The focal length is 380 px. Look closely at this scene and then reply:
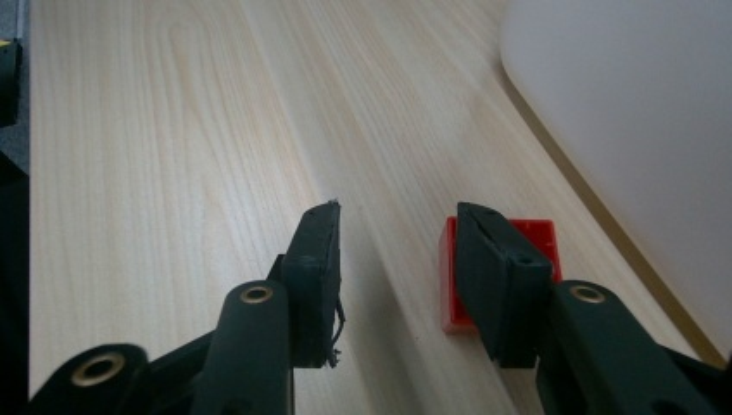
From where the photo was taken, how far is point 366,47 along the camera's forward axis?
0.178m

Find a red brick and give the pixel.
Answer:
(542,239)

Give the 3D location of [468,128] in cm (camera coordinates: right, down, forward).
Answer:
(4.3, -3.2, 15.6)

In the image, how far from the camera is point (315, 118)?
0.161 metres

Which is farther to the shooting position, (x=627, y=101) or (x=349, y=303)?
(x=349, y=303)

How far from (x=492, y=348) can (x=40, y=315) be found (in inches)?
5.80

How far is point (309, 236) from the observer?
81 mm

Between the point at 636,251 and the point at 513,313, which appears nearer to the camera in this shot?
the point at 513,313

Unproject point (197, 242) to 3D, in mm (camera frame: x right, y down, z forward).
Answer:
(-62, 13, 138)

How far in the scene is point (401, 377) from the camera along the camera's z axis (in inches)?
4.55

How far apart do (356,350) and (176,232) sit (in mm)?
79

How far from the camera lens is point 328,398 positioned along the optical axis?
0.374ft

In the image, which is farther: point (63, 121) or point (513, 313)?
point (63, 121)

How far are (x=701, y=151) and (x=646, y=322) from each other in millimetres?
61

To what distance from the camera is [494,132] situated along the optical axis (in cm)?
15.4

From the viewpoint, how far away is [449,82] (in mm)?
167

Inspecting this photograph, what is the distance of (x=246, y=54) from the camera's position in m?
0.179

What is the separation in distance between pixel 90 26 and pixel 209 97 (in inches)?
3.44
